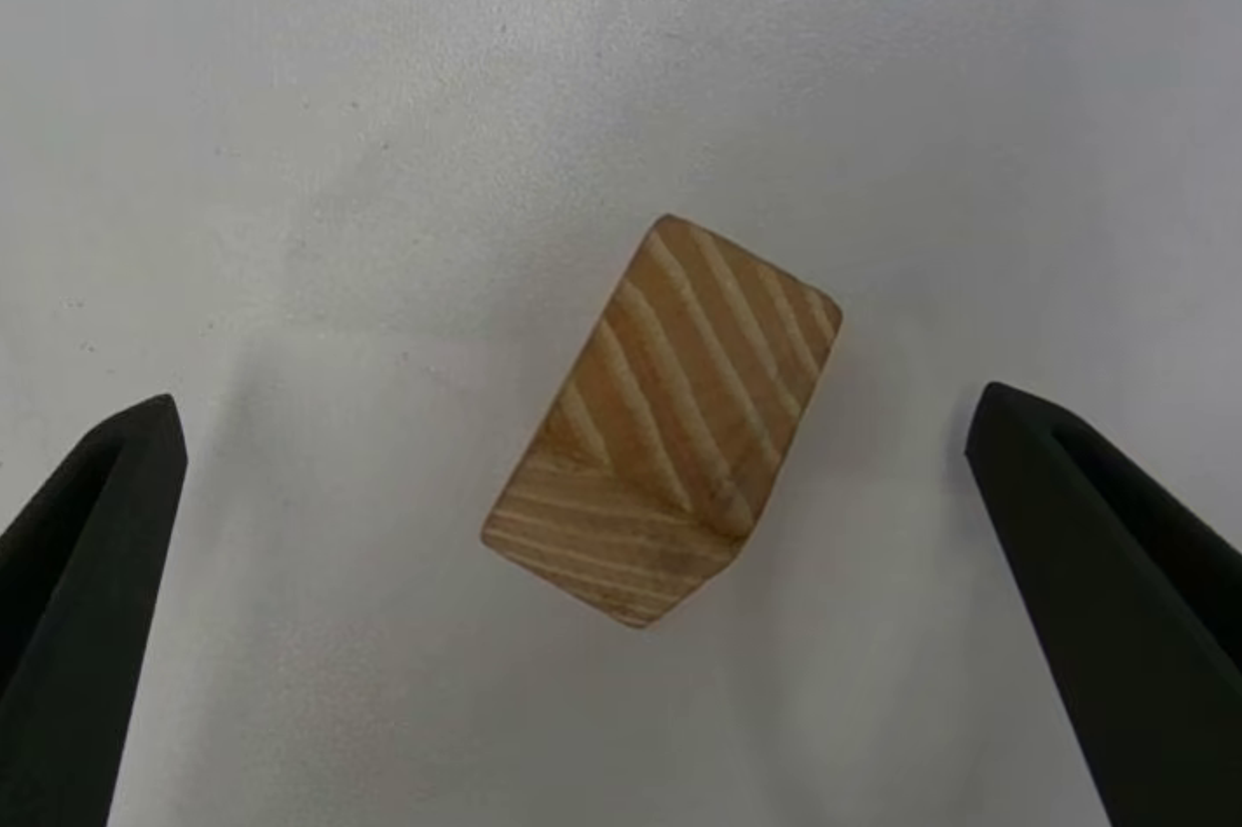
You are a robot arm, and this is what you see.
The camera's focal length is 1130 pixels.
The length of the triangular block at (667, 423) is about 0.047 metres.
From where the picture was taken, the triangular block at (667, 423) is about 0.120 metres away.
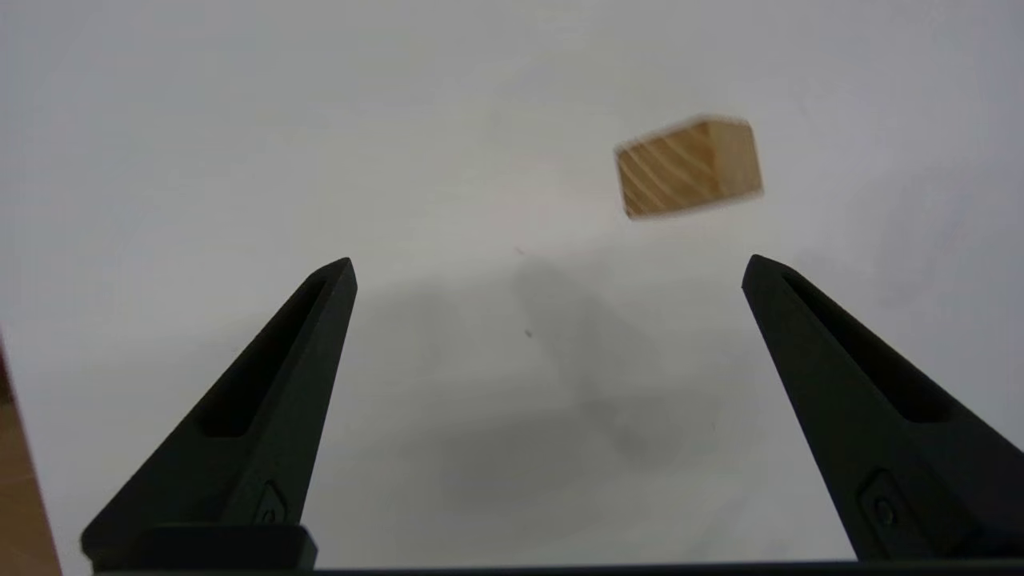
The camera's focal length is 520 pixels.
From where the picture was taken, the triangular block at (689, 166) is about 0.164 metres away.
